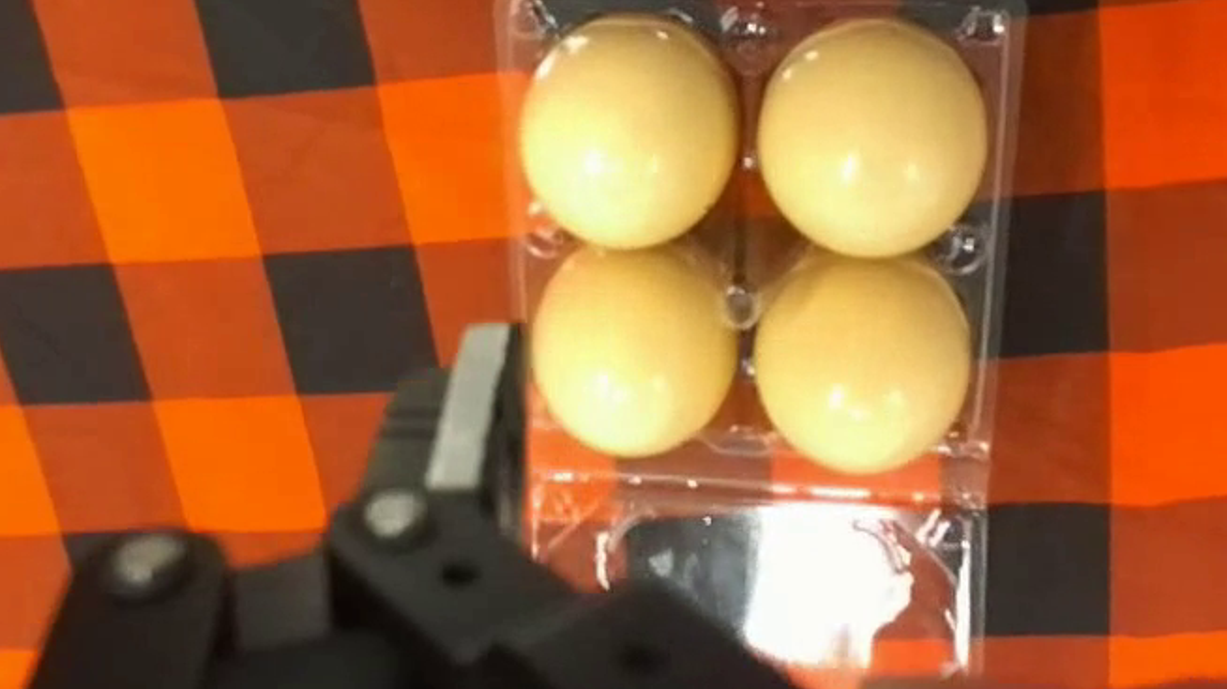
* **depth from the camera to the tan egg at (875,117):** 254 mm
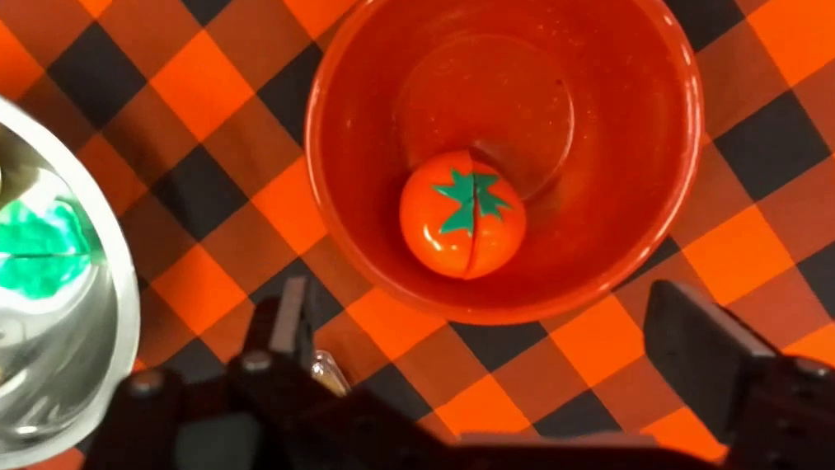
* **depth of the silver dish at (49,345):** 339 mm
